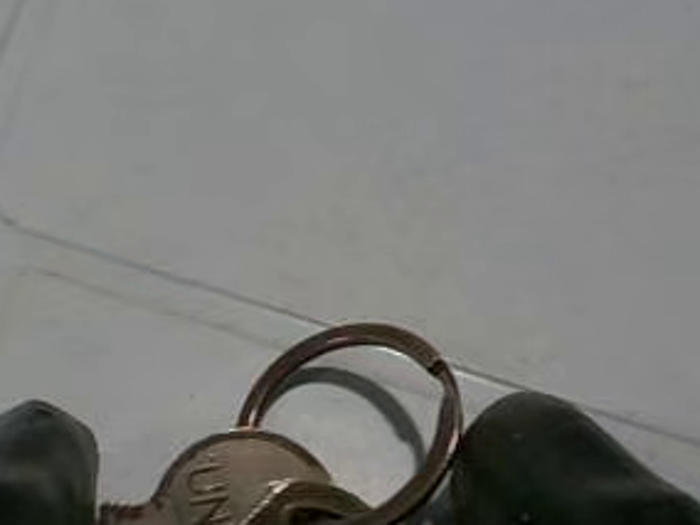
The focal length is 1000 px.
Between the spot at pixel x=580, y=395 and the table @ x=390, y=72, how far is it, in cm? About 5.5 cm.
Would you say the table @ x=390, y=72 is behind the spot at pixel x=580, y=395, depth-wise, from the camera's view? Yes.
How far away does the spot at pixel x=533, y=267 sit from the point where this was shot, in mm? About 133 mm.
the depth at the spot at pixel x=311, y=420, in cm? About 11.6 cm.
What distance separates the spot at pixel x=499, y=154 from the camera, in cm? About 14.4 cm.
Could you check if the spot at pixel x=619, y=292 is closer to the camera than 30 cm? Yes.
